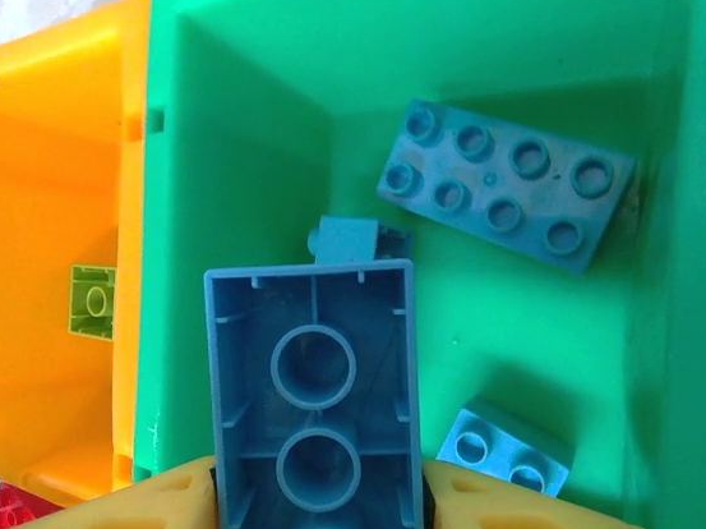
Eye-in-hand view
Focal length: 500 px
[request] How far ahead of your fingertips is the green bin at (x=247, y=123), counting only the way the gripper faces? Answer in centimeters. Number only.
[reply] 7.6
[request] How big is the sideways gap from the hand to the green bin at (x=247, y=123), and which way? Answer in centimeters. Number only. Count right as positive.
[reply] -2.1
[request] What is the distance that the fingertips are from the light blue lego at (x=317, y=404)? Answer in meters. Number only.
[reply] 0.025
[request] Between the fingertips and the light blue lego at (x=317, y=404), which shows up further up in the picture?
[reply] the light blue lego at (x=317, y=404)
